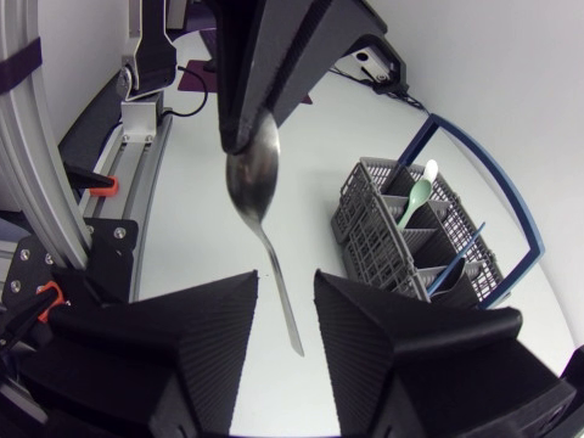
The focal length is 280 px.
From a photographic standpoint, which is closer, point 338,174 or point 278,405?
point 278,405

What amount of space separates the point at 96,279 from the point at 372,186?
0.946 ft

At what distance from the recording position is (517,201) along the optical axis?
185 millimetres

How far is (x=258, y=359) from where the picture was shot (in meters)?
0.258

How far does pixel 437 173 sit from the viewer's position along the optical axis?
37.9 cm

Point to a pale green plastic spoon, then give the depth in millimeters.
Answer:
(416, 189), 311 millimeters

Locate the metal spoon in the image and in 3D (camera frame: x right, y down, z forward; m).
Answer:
(256, 181), at (-0.012, -0.012, 0.088)

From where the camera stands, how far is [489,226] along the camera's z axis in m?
0.550

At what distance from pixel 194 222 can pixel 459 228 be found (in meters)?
0.362

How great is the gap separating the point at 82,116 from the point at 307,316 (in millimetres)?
2070

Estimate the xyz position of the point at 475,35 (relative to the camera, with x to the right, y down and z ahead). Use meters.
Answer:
(0.662, -0.644, 0.662)

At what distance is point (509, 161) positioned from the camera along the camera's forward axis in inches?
25.17

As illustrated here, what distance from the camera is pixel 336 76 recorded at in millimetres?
934

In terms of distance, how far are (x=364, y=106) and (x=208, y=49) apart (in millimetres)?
585

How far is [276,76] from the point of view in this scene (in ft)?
0.267

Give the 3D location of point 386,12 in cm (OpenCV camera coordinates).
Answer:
(51.9, -111.0, 112.9)

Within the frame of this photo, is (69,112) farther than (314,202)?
Yes

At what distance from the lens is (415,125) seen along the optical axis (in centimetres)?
81.3

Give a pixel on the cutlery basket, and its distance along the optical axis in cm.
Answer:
[424,231], 28.7 cm

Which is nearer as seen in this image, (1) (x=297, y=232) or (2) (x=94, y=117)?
(1) (x=297, y=232)
